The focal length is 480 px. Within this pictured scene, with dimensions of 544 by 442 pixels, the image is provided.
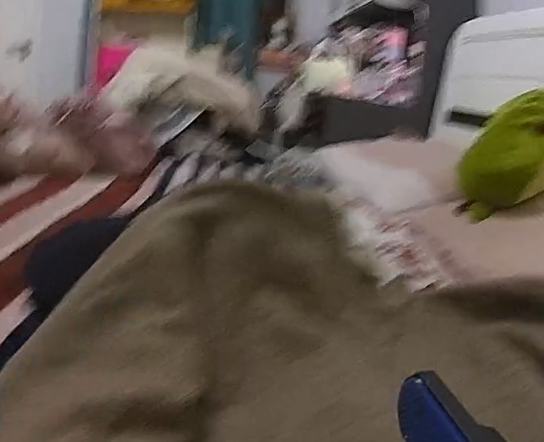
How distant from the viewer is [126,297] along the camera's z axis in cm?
35.6

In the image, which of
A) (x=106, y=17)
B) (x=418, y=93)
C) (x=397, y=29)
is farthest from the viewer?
(x=106, y=17)

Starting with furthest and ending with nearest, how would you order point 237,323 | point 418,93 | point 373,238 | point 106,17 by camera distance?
point 106,17 → point 418,93 → point 373,238 → point 237,323

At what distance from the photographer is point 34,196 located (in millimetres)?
915

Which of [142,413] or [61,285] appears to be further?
[61,285]

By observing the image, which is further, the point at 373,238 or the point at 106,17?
the point at 106,17

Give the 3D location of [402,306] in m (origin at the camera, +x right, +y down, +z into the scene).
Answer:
(0.154, 0.098, 0.539)

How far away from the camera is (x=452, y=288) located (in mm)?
559

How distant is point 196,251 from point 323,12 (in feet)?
10.336

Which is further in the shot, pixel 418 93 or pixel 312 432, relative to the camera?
pixel 418 93

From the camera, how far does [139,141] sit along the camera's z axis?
1.208 m

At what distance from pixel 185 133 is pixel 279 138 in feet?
1.459

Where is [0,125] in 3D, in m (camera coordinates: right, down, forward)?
(-0.623, -0.231, 0.967)

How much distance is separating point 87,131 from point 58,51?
2.296 m

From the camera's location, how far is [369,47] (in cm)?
237.1

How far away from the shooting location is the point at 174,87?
1.916 meters

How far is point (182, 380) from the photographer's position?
12.63 inches

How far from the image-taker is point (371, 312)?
496 millimetres

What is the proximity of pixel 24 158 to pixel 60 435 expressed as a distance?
3.057 feet

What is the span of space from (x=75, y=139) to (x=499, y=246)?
97.8 cm

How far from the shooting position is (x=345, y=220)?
0.519 metres

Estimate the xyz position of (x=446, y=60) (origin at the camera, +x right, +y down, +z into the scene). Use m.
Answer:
(0.675, -0.598, 1.651)

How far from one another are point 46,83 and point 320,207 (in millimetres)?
3095
